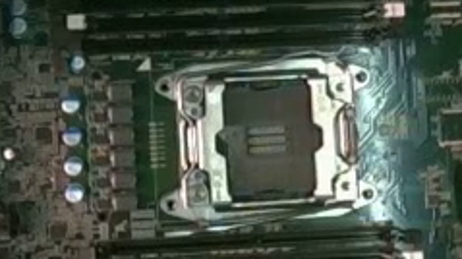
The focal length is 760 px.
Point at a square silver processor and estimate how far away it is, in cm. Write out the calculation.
Pixel: (267, 126)
Edge pixels: (180, 145), (356, 133)
Size in pixels = √((356 - 180)² + (145 - 133)²) = 176 px
Real size ≈ 8.3 cm
Distance from the camera = focal length · real size / size in pixels = 760 · 8.3 / 176 = 35.8 cm
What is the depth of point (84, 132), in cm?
35.8
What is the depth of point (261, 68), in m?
0.361
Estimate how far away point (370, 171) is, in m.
0.362
